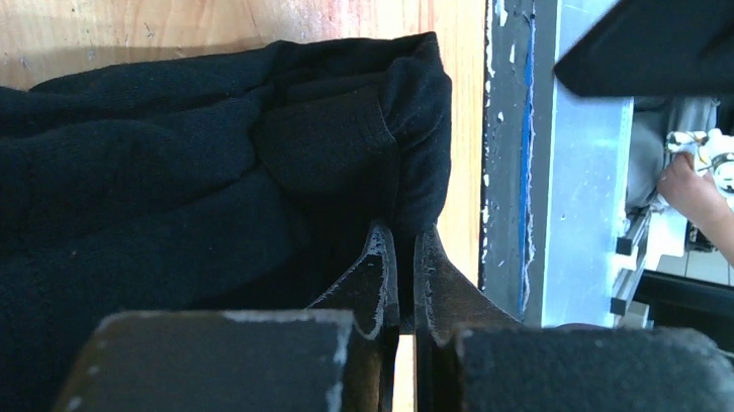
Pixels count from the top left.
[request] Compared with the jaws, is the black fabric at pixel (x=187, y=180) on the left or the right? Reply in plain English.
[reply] In this image, the black fabric at pixel (x=187, y=180) sits on the gripper's left.
